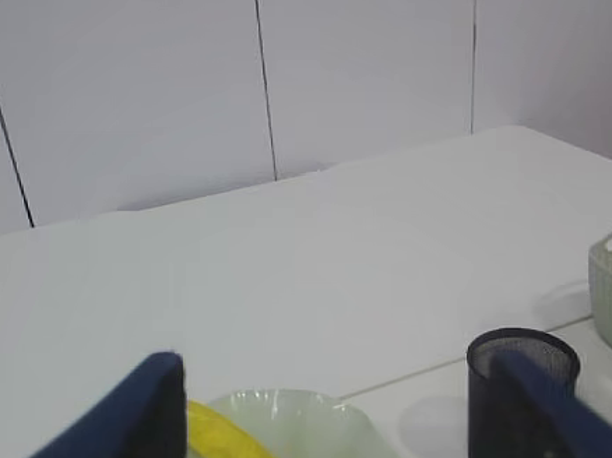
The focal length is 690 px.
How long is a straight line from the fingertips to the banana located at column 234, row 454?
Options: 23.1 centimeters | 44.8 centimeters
44.8 centimeters
